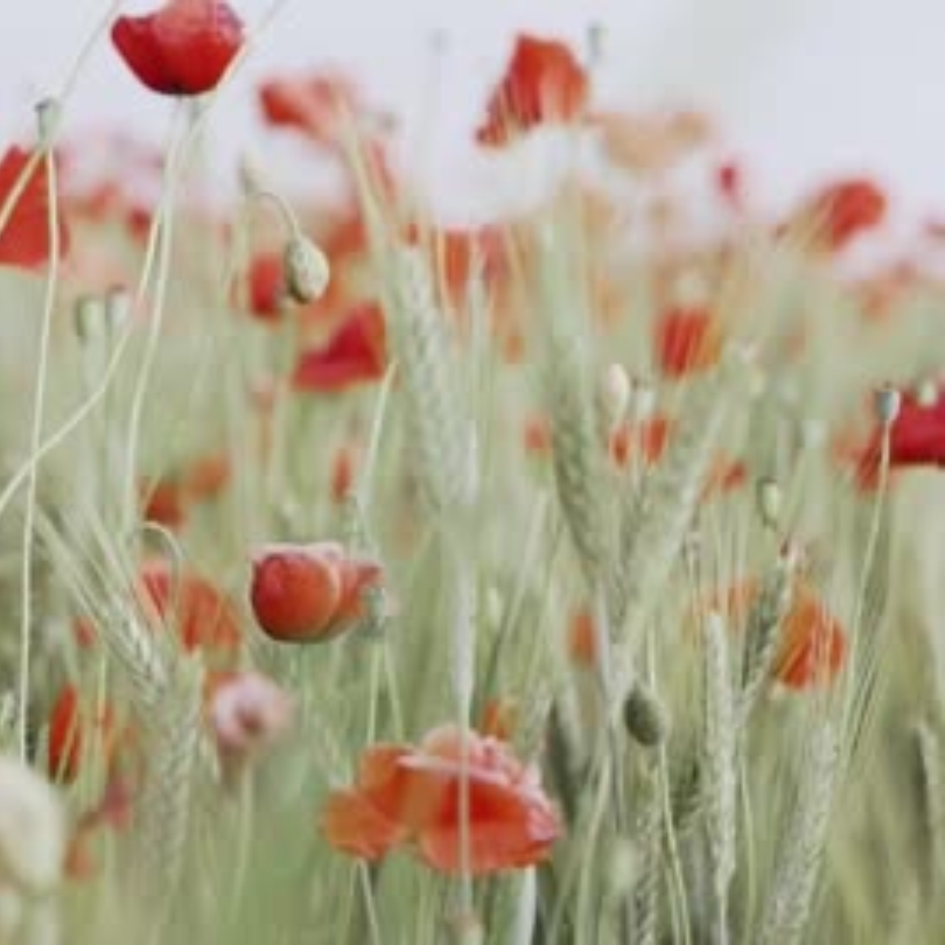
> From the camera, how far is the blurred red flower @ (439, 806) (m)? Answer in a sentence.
The blurred red flower @ (439, 806) lies at roughly 1.088 m from the camera.
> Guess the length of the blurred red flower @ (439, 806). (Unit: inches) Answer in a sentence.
The estimated length of the blurred red flower @ (439, 806) is 2.3 in.
